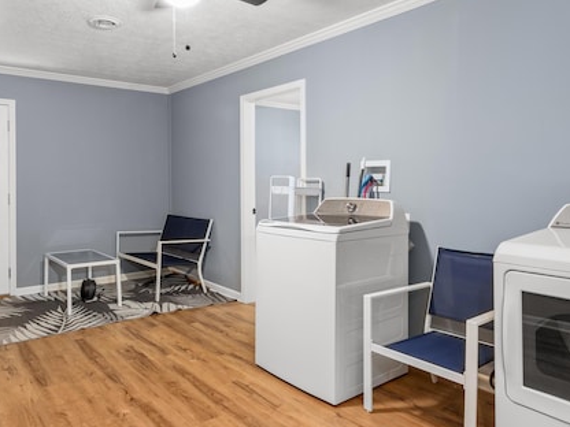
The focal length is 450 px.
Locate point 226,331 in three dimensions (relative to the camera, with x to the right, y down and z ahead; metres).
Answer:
(-0.49, 0.97, 3.71)

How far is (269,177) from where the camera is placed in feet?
18.8

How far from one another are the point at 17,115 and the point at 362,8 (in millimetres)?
3736

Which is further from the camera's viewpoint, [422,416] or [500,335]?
[422,416]

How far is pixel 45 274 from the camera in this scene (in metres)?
4.70

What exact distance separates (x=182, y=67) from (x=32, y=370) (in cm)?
315

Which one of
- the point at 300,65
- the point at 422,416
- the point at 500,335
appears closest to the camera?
the point at 500,335

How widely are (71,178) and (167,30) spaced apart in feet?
7.92

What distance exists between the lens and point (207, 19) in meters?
3.21

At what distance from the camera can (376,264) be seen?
2.68 meters

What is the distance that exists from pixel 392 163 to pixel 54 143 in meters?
3.78

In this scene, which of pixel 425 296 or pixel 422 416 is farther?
pixel 425 296

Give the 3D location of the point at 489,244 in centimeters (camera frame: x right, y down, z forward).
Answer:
(118, 17, 267)

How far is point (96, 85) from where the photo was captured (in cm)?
510

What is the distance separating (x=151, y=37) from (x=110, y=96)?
1.88m

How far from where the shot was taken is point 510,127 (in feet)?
8.36

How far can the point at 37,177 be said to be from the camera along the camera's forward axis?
475 centimetres

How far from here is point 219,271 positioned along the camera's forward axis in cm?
494

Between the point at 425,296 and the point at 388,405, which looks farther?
the point at 425,296

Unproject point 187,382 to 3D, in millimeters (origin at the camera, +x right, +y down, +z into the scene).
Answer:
(-612, 1044, 2783)

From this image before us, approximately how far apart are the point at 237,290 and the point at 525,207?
9.69 ft

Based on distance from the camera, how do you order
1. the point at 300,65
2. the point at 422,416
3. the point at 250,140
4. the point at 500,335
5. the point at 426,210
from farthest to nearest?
the point at 250,140 → the point at 300,65 → the point at 426,210 → the point at 422,416 → the point at 500,335

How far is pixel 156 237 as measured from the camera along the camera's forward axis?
567 cm
